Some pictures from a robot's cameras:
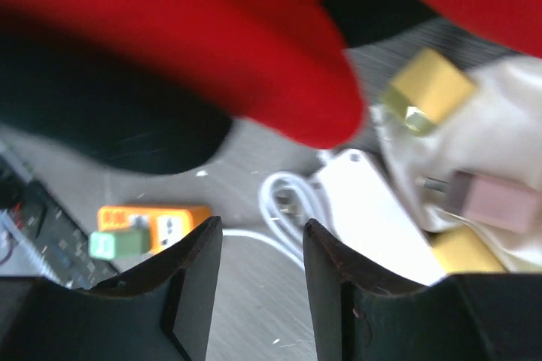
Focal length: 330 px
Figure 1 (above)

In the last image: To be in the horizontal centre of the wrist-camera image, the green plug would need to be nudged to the right.
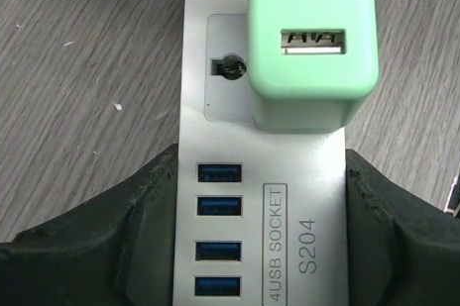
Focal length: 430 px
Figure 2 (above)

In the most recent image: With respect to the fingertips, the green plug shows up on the right side of the frame.
